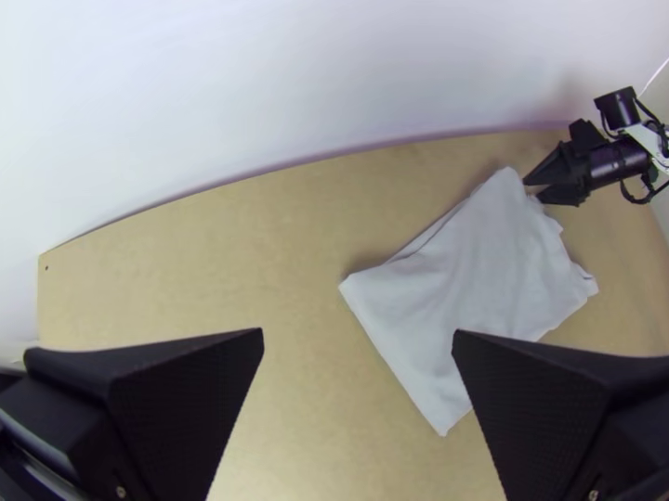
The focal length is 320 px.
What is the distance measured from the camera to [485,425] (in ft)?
0.257

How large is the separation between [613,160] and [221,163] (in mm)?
516

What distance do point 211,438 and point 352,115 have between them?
0.394 m

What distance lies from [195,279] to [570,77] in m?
0.705

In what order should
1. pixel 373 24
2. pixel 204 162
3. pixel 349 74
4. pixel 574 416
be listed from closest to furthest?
pixel 574 416
pixel 373 24
pixel 349 74
pixel 204 162

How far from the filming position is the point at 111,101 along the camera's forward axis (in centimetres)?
22.6

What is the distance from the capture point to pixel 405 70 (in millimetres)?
338

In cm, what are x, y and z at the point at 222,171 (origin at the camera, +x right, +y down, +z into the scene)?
(-14.7, -10.3, 39.4)

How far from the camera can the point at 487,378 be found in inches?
3.14

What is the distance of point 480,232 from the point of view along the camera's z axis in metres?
0.402

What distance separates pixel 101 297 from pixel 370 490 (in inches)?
15.36

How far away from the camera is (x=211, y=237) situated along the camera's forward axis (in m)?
0.371

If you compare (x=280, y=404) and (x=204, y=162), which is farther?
(x=204, y=162)

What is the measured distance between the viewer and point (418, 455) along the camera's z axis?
29.1 cm

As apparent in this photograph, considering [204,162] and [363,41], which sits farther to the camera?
[204,162]

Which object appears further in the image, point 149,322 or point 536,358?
point 149,322

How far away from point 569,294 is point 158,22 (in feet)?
1.916

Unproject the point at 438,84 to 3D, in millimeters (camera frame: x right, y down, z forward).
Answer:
(136, -225, 376)

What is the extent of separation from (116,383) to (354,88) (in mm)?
375

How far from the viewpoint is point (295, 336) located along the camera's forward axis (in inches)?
13.15

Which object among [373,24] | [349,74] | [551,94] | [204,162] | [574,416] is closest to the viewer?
[574,416]

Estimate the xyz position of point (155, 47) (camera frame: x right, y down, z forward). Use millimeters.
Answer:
(-158, -174, 203)

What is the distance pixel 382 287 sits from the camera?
36.1 centimetres
